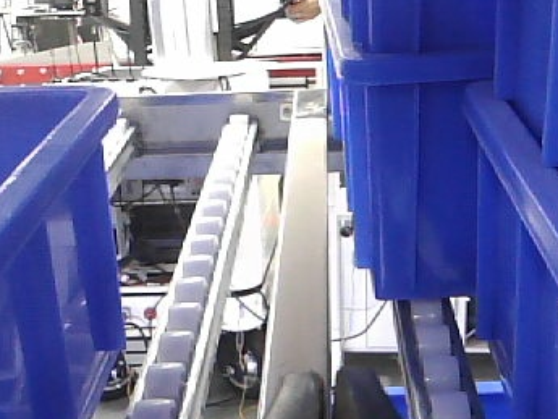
The distance from the camera to the point at (523, 2) is 39.6 centimeters.
The distance from the camera to the point at (380, 46) is 47.8 centimeters.
The distance from the camera to the point at (424, 67) is 46.2 centimeters.
The distance from the camera to the point at (518, 356) is 38.0 centimeters.
The distance from the camera to the point at (38, 319) is 36.0 centimeters.
The distance from the camera to the point at (363, 104) is 51.2 centimeters.
The image puts the point at (33, 369) at a depth of 36.4 centimeters.
